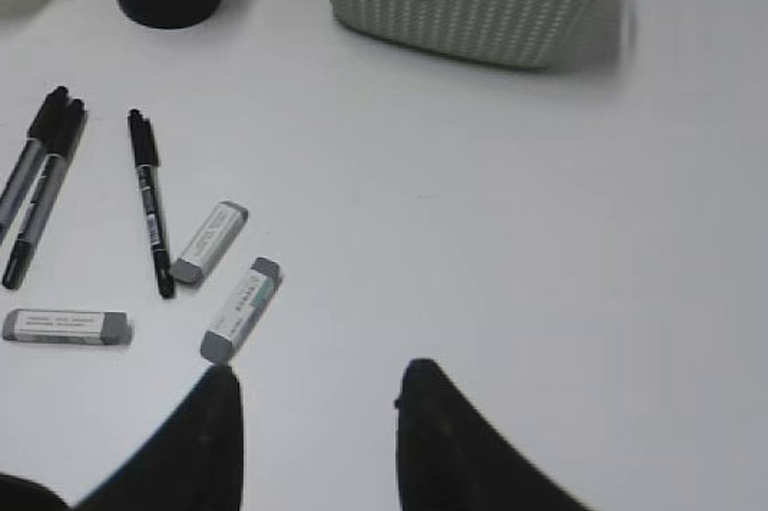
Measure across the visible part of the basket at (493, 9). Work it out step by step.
Actual size ≈ 16.4 cm
Edges: (334, 12), (586, 12)
Size in the image = 586 - 334 = 252 px
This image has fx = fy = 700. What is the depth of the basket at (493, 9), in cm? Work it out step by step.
Depth = focal length · actual size / size in the image = 700 · 16.4 / 252 = 45.6 cm
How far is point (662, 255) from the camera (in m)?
0.403
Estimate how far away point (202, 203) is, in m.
0.407
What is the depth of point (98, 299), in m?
0.371
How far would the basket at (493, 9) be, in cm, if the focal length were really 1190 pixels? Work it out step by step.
Depth = focal length · actual size / size in the image = 1190 · 16.4 / 252 = 77.4 cm
